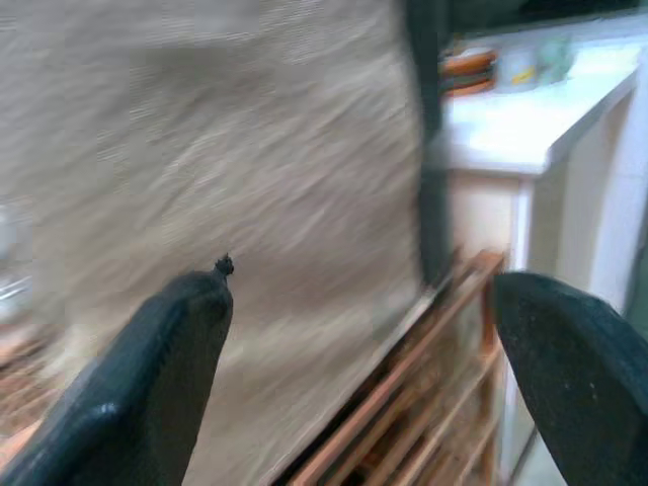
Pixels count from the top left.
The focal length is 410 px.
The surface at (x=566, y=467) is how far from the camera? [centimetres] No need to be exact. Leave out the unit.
8
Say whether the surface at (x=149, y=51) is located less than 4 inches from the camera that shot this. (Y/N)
N
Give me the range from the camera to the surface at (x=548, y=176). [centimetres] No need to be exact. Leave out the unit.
57
